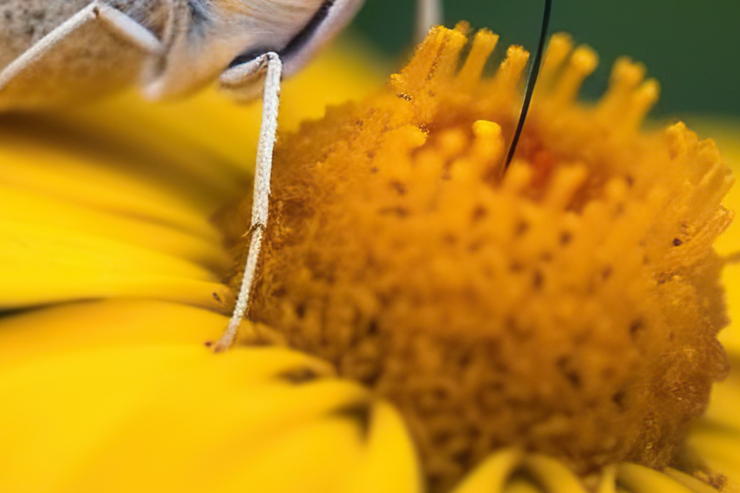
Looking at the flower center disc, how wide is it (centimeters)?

About 1.3 centimeters.

